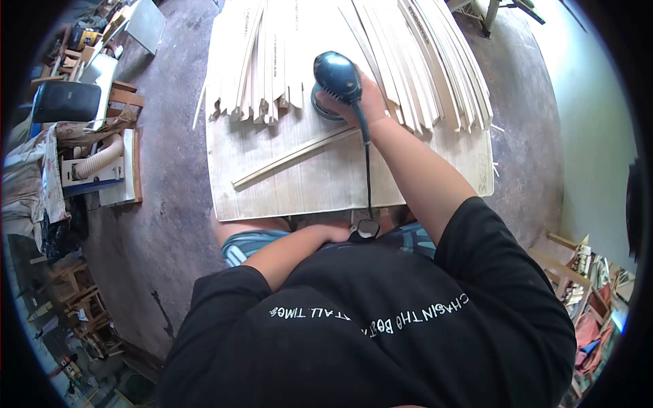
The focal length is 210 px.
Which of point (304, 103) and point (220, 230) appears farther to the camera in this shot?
point (220, 230)

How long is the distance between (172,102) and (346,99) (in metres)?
1.419

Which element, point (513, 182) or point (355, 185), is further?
point (513, 182)

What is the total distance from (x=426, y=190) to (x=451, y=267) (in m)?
0.119

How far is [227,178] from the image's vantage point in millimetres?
487

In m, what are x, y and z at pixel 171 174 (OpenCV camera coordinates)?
(-1.001, -0.243, 1.132)

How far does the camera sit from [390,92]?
390 millimetres

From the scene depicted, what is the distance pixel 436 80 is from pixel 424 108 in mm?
88

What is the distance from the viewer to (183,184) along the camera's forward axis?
113.1 cm

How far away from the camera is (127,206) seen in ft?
3.983

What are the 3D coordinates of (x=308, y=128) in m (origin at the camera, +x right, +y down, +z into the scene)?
(-0.028, -0.185, 0.449)

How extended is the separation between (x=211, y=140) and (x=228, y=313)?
0.445 metres

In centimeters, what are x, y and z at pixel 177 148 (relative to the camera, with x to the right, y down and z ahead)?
(-93.1, -40.5, 108.9)

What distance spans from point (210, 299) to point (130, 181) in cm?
161.1

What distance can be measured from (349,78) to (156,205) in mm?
1556

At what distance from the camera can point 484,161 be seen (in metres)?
0.411

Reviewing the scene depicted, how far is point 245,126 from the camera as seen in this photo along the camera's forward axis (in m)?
0.457

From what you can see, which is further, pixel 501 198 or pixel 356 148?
pixel 501 198

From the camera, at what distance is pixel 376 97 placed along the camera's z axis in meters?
0.333

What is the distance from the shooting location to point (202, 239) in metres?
1.157

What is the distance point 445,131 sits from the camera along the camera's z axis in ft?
1.362
